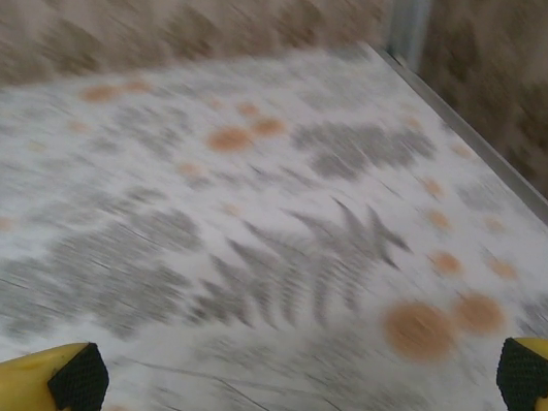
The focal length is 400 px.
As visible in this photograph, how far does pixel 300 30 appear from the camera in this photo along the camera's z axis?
537 millimetres

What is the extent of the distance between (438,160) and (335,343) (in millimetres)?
199

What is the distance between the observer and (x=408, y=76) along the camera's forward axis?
1.511 ft

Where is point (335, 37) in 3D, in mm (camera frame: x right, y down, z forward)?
(86, -233, 554)

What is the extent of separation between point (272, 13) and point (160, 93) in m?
0.18

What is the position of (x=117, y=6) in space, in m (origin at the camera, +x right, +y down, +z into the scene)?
(-0.181, -0.230, 0.473)

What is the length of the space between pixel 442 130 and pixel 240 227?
221 mm

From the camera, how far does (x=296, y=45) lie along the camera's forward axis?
0.55 m

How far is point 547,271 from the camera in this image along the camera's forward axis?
25.8 centimetres

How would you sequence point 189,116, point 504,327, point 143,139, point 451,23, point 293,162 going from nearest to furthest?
1. point 504,327
2. point 293,162
3. point 143,139
4. point 189,116
5. point 451,23

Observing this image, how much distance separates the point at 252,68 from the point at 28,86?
0.26 metres

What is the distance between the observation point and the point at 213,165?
0.36 m

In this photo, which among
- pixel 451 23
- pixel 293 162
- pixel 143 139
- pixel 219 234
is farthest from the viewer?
pixel 451 23

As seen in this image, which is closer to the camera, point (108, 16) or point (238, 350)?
point (238, 350)

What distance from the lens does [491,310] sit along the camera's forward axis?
0.789 feet

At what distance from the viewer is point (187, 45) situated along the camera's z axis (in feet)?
1.71

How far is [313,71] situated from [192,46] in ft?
0.54

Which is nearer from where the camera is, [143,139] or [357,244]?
[357,244]

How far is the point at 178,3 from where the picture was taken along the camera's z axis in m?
0.48

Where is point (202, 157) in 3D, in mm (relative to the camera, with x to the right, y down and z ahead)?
(-63, -43, 365)

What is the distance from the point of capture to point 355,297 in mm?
252

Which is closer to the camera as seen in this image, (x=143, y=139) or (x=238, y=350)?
(x=238, y=350)

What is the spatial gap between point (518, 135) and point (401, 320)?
0.27 metres
